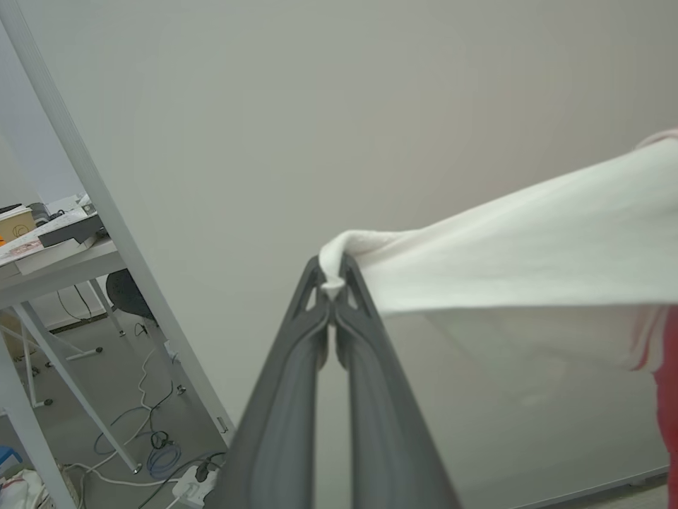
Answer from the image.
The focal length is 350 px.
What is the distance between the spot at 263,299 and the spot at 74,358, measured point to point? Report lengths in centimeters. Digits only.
218.6
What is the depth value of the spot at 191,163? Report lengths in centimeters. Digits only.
35.4
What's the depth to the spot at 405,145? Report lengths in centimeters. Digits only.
35.5
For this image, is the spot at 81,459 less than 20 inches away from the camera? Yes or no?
No.
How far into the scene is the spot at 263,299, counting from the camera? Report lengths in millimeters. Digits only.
437
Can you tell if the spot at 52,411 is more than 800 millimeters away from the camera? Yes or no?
Yes.
